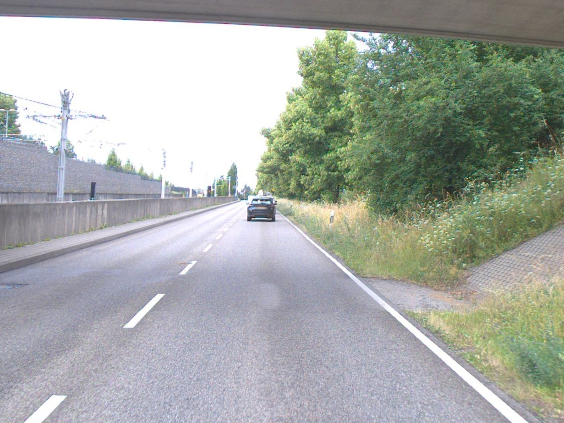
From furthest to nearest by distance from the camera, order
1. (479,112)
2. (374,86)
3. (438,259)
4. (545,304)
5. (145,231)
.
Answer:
(145,231), (374,86), (479,112), (438,259), (545,304)

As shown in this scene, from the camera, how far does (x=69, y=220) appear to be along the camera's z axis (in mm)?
23030

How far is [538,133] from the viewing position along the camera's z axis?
68.7 feet

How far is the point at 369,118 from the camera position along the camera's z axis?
23.6 meters

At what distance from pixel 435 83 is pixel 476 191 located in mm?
2947

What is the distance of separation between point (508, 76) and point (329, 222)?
10.7 metres

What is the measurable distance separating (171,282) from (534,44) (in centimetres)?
858

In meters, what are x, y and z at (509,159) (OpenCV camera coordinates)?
(6.21, -1.35, 20.18)

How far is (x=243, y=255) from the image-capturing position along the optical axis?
63.9ft

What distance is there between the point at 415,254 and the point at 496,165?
566 cm

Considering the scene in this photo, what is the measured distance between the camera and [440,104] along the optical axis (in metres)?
19.0

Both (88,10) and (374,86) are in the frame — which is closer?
(88,10)

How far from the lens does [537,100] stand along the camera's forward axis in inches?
770

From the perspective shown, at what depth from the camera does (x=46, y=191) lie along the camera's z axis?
53406mm

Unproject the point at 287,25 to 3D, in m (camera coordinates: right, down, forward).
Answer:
(0.11, -3.56, 14.83)

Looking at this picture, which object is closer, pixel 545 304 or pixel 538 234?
pixel 545 304

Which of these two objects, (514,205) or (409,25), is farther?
(514,205)

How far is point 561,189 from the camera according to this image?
1645cm

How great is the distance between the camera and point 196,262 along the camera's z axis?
1717 centimetres

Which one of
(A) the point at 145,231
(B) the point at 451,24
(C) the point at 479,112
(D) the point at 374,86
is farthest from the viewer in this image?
(A) the point at 145,231

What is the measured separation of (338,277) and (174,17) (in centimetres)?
590

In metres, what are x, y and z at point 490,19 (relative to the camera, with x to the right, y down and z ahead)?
(3.93, -3.45, 13.86)

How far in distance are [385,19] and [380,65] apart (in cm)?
764
